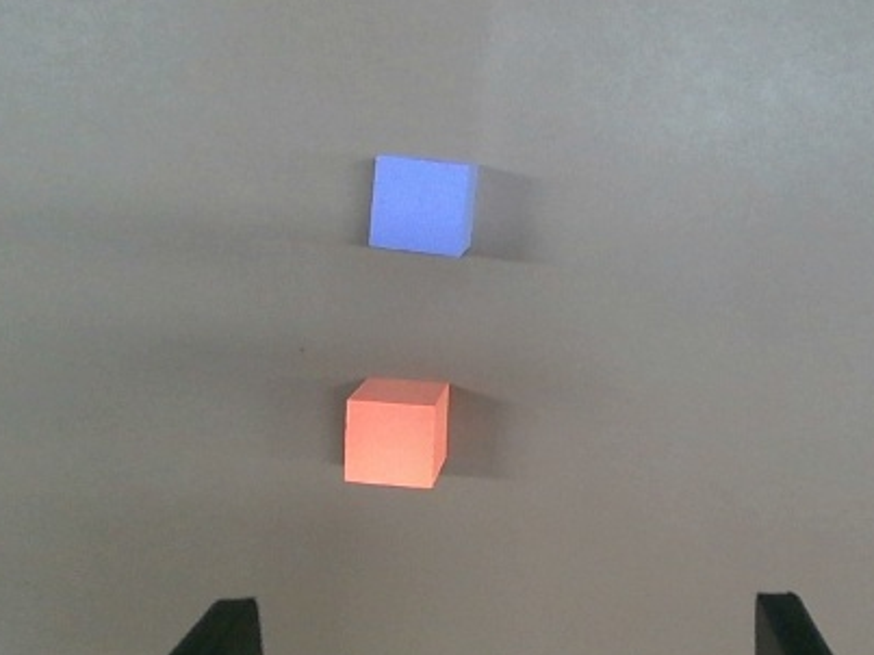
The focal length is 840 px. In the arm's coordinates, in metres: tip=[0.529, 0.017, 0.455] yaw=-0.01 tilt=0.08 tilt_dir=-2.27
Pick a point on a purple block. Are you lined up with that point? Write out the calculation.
Purple block: at (423, 204)
Going straight down, the gripper lands at: (573, 279)
Offset right in the picture ≈ -0.095 m
Offset up in the picture ≈ 0.058 m
Picture right, in the arm's axes = (cos(yaw), sin(yaw)) = (cos(-0.01), sin(-0.01)) = (1.000, -0.010)
Picture up, in the arm's axes = (-sin(yaw), cos(yaw)) = (0.010, 1.000)
Move = offset right * picture right + offset up * picture up = -0.095 * (1.000, -0.010) + 0.058 * (0.010, 1.000) = (-0.094, 0.059) m
Target = tip + move = (0.529, 0.017) + (-0.094, 0.059) = (0.435, 0.076) m
Distance to move = sqrt((-0.094)^2 + 0.059^2) = 0.111 m
Lined up (within 0.02 m)? 0.111 >= 0.02, so no
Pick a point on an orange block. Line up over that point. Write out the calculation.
Orange block: at (397, 434)
Going straight down, the gripper lands at: (573, 279)
Offset right in the picture ≈ -0.120 m
Offset up in the picture ≈ -0.098 m
Picture right, in the arm's axes = (cos(yaw), sin(yaw)) = (cos(-0.01), sin(-0.01)) = (1.000, -0.010)
Picture up, in the arm's axes = (-sin(yaw), cos(yaw)) = (0.010, 1.000)
Move = offset right * picture right + offset up * picture up = -0.120 * (1.000, -0.010) + (-0.098) * (0.010, 1.000) = (-0.121, -0.097) m
Target = tip + move = (0.529, 0.017) + (-0.121, -0.097) = (0.408, -0.080) m
Distance to move = sqrt((-0.121)^2 + (-0.097)^2) = 0.155 m
Lined up before the move (within 0.02 m)? 0.155 >= 0.02, so no
